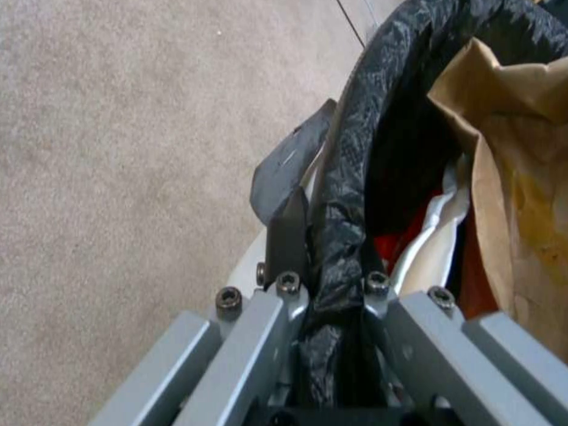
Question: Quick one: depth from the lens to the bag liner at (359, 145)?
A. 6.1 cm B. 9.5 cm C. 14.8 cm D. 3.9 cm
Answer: B

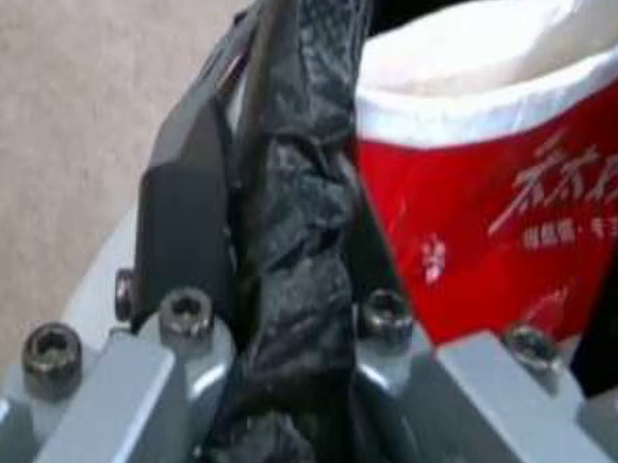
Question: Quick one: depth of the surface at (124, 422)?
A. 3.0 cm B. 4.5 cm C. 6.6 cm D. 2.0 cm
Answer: C

